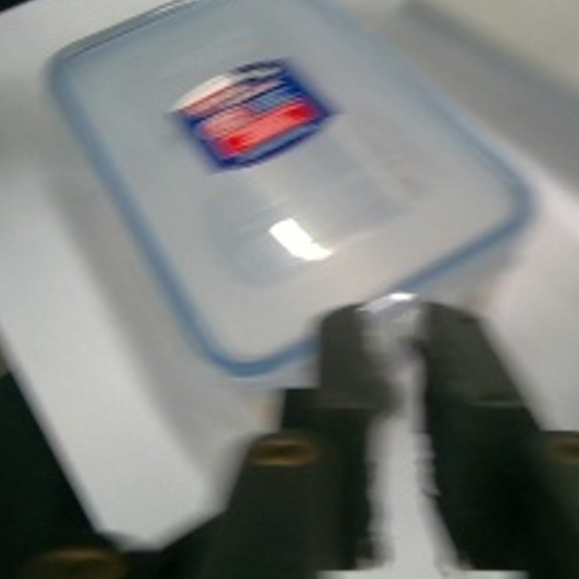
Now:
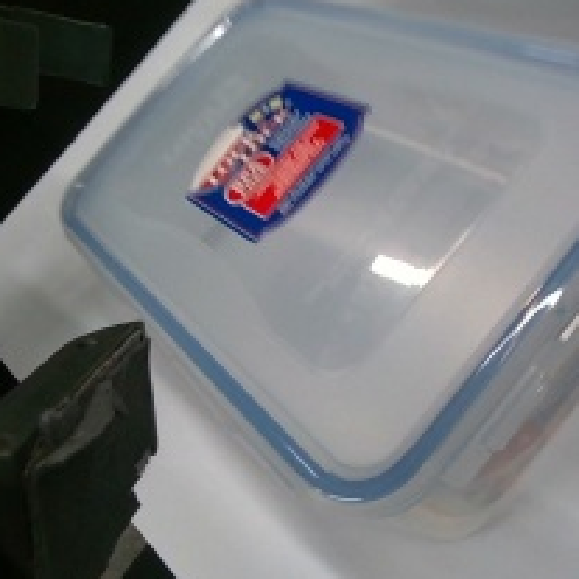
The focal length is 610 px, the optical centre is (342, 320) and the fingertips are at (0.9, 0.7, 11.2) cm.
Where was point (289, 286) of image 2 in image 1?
[229, 216]
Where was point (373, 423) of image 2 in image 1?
[254, 330]
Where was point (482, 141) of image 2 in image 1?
[403, 173]
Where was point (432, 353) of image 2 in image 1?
[311, 302]
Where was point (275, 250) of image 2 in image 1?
[229, 185]
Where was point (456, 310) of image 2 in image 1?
[337, 281]
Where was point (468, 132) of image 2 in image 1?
[397, 163]
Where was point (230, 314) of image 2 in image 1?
[178, 217]
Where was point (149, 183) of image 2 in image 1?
[139, 84]
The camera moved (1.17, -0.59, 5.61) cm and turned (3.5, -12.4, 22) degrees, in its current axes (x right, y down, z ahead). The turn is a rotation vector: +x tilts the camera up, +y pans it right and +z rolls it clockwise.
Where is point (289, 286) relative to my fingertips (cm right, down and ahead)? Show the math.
In image 1: (229, 216)
Lens distortion: small
Without the rotation = (229, 216) rotated by (-3.5, 12.4, -22) degrees = (337, 279)
Parallax in x = 337 - 289 = 48 px
Pixels from centre = 337 - 342 = -5 px
Depth = (focal length * move right - pixels from centre * move ahead) / parallax = (610 * 1.17 - (-5) * 5.61) / 48 = (713.7 - (-28.05)) / 48 = 741.75 / 48 = 15.5 cm
Right of the camera = (x - centre x) * depth / focal length = (289 - 342) * 15.5 / 610 = -1.3 cm
Down from the camera = (y - centre y) * depth / focal length = (286 - 320) * 15.5 / 610 = -0.9 cm
Offset = (right, down, depth) - fingertips = (-1.3, -0.9, 15.5) - (0.9, 0.7, 11.2) = (-2.2, -1.6, 4.3) cm
Between the fingers? no
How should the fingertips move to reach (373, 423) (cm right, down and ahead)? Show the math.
In image 1: (254, 330)
Lens distortion: small
Without the rotation = (254, 330) rotated by (-3.5, 12.4, -22) degrees = (401, 374)
Parallax in y = 374 - 423 = -49 px
Pixels from centre = 374 - 320 = 54 px
Depth = (focal length * move down - pixels from centre * move ahead) / parallax = (610 * (-0.59) - 54 * 5.61) / (-49) = (-359.9 - 302.94) / (-49) = -662.84 / (-49) = 13.5 cm
Right of the camera = (x - centre x) * depth / focal length = (373 - 342) * 13.5 / 610 = 0.7 cm
Down from the camera = (y - centre y) * depth / focal length = (423 - 320) * 13.5 / 610 = 2.3 cm
Offset = (right, down, depth) - fingertips = (0.7, 2.3, 13.5) - (0.9, 0.7, 11.2) = (-0.2, 1.6, 2.3) cm
Between the fingers? no
